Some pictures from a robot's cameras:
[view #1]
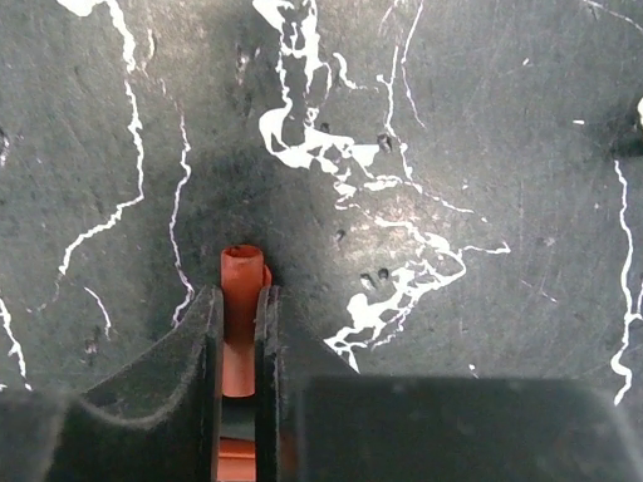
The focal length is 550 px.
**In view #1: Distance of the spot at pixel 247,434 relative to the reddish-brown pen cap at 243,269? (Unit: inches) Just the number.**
2.1

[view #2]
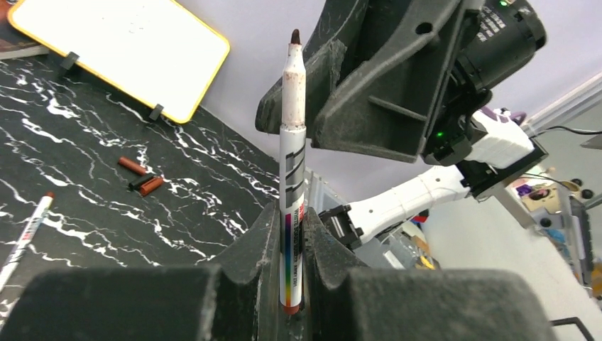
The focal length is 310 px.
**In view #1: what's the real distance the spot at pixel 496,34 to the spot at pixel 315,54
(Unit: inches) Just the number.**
1.8

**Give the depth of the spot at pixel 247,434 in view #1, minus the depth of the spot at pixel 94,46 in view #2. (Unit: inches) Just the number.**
-13.8

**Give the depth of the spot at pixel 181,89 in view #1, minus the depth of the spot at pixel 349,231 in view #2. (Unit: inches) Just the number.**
-14.6

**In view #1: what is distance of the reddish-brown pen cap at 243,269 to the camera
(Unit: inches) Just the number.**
5.5

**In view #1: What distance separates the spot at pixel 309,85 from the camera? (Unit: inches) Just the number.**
5.4

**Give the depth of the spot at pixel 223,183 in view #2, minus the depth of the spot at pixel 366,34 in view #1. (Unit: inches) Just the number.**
18.0

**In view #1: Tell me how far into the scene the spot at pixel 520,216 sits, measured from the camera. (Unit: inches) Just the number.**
6.1

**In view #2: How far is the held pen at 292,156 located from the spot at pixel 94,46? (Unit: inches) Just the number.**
22.0

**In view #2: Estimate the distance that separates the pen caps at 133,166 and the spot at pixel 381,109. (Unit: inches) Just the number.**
17.3

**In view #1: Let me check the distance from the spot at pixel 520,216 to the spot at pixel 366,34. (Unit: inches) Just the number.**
2.6

